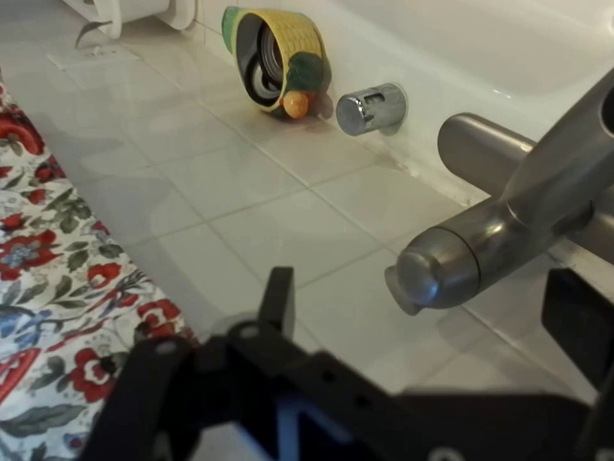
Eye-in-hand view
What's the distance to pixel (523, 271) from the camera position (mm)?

379

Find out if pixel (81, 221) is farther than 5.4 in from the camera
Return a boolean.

True

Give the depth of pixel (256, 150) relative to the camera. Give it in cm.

52.5

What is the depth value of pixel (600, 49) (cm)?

46.9

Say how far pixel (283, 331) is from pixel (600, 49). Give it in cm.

50.9

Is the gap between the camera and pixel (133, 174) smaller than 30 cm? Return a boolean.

False

